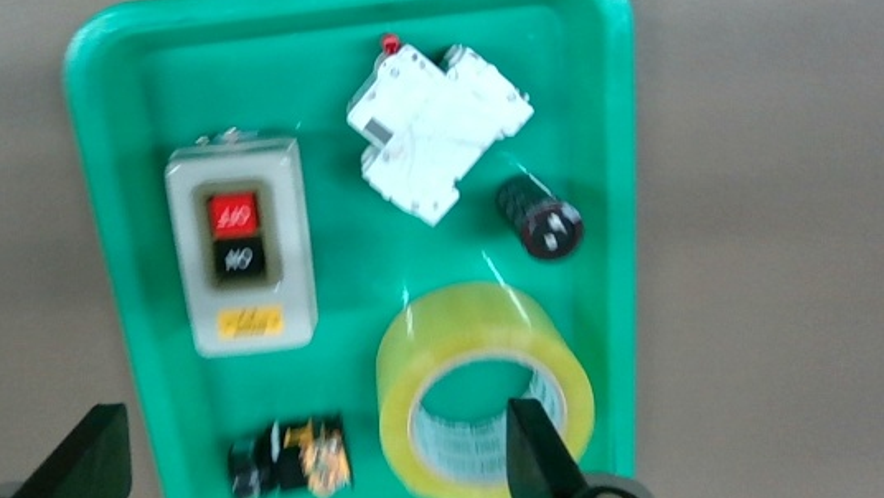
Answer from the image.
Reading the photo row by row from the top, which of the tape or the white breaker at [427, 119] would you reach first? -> the white breaker
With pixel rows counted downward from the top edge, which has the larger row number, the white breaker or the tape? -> the tape
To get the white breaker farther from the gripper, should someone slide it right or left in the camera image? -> right
